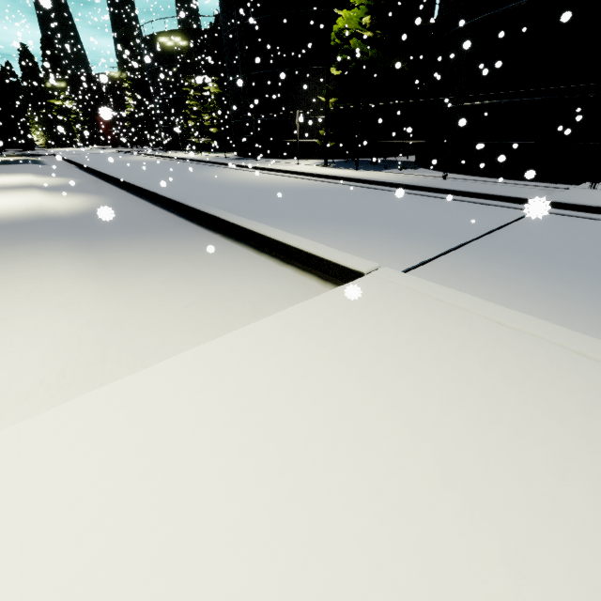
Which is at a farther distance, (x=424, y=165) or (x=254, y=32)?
(x=254, y=32)

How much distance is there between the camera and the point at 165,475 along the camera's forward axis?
172 centimetres

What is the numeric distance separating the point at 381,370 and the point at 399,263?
124 inches

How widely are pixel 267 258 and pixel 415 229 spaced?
3545 millimetres

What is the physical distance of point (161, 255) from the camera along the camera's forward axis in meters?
6.20

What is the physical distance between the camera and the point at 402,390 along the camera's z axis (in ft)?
7.41

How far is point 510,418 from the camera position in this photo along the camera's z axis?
2037 millimetres

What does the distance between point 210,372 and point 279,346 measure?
25.0 inches

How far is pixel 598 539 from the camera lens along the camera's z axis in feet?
4.67

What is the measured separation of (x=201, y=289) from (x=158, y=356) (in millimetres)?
1663

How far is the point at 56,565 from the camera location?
53.8 inches

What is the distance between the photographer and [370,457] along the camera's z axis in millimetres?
1796

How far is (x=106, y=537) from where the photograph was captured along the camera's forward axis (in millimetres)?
1460

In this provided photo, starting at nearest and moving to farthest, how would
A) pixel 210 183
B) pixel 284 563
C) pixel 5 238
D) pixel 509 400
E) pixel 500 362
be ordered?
pixel 284 563 → pixel 509 400 → pixel 500 362 → pixel 5 238 → pixel 210 183

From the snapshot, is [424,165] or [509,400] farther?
[424,165]

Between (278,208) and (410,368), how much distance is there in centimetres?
771

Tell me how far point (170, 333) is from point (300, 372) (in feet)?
6.71

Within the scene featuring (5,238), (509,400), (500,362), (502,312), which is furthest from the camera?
(5,238)

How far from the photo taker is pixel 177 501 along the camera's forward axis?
1.59m

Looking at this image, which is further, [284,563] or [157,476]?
[157,476]

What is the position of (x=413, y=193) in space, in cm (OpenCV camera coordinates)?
(409, -385, 1086)

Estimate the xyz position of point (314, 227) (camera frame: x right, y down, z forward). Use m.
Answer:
(0.33, -1.74, 7.20)

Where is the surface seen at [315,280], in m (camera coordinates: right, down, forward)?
(0.26, -0.34, 5.07)
